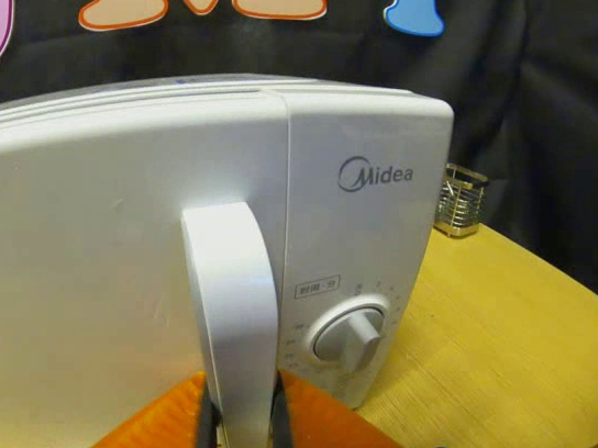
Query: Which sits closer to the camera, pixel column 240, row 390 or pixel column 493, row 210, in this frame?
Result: It looks like pixel column 240, row 390 is nearer.
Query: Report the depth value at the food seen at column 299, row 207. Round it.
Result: I'd need a view that shows the food, and this one doesn't.
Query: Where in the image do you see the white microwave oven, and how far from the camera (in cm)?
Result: column 65, row 266, 8 centimeters
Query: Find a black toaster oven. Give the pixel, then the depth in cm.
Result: This image doesn't seem to have a black toaster oven in it.
